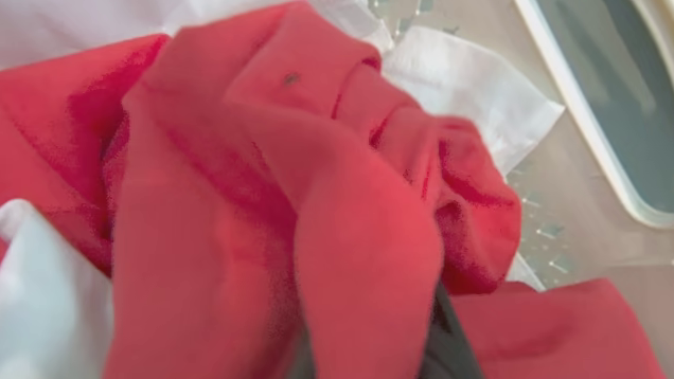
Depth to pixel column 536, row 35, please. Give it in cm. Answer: Pixel column 536, row 35 sits about 15.1 cm away.
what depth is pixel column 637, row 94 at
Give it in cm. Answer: Estimated at 33.7 cm.
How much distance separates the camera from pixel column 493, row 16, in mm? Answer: About 158 mm.
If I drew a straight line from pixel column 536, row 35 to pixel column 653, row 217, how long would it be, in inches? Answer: Around 2.5 in.
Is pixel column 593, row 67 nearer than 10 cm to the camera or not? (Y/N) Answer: N
